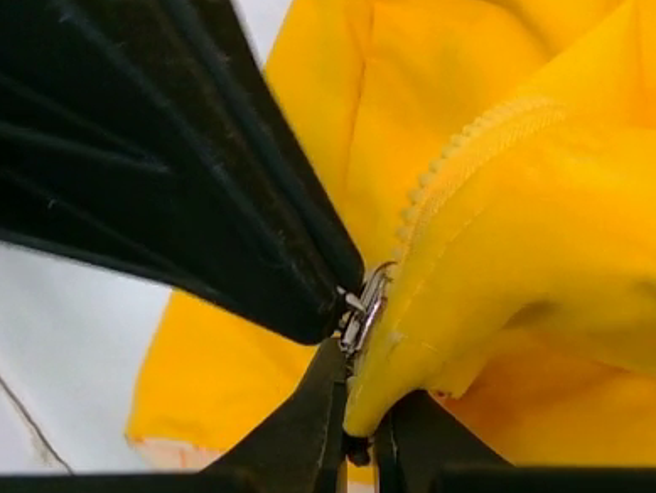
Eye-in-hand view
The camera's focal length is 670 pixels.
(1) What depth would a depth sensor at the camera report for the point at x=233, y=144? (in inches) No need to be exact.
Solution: 4
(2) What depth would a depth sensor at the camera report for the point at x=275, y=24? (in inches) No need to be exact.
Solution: 15
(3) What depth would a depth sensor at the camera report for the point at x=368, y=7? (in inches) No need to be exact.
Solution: 13
